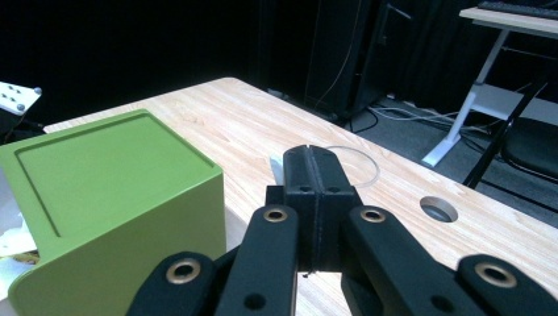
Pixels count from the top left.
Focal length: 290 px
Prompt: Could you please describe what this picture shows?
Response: A black gripper reaches over a light wooden table with a green box on the left, while a desk, a dark chair and some cables can be seen in the background.

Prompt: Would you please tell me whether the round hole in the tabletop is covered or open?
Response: The round hole in the tabletop is open.

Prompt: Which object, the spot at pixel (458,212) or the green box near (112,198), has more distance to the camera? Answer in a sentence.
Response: The farther one is the spot at pixel (458,212).

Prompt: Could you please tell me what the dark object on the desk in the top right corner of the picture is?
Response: It is a keyboard, only partly in view.

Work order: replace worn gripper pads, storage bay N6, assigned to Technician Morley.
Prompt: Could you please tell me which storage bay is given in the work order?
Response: The storage bay given is N6.

